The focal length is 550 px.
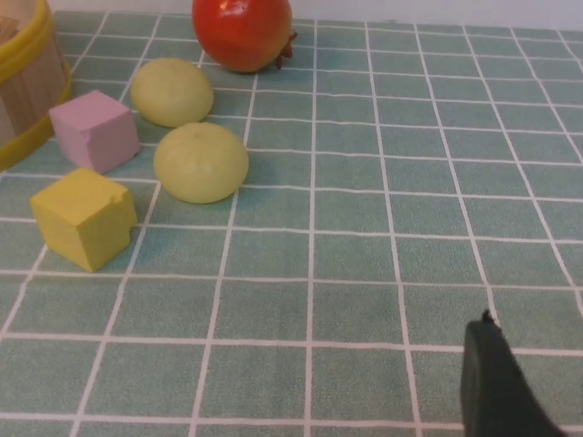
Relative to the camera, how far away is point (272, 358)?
26.5 centimetres

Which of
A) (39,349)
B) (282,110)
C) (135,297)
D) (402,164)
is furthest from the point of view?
(282,110)

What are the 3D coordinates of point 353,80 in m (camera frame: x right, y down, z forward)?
(0.053, -0.118, 0.470)

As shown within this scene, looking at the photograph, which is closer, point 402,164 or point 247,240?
point 247,240

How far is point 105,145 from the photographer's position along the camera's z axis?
357 millimetres

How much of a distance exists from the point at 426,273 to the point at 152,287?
5.90 inches

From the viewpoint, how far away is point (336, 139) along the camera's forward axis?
1.326ft

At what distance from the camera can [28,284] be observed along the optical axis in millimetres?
298

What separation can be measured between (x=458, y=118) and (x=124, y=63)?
0.920 ft

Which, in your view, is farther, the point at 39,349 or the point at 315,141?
the point at 315,141

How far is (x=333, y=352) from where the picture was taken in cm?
26.7

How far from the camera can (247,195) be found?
0.355 m

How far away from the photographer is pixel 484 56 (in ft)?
1.676

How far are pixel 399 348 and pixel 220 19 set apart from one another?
0.906 feet

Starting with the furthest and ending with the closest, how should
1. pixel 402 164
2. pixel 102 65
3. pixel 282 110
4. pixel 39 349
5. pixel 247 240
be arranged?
pixel 102 65 > pixel 282 110 > pixel 402 164 > pixel 247 240 > pixel 39 349

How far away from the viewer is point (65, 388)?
25.4 centimetres

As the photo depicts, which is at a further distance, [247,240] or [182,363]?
[247,240]

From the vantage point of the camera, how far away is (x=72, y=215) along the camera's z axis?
0.935 ft

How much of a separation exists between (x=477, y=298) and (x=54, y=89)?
313mm

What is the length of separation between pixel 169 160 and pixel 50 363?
0.128m

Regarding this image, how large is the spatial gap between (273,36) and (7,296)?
26.2 centimetres

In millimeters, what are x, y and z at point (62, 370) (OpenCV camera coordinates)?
(-104, 70, 260)

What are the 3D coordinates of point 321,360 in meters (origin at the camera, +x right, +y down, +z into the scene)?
(0.014, 0.068, 0.264)
